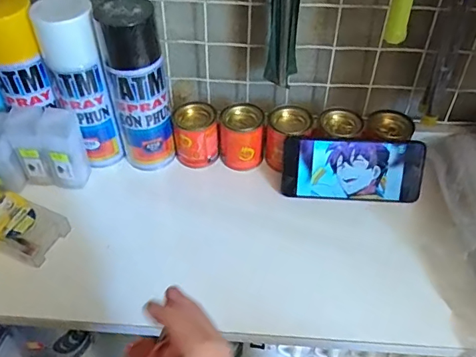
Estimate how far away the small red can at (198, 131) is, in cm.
59.5
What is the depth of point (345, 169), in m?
0.55
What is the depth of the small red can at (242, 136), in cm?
59.3
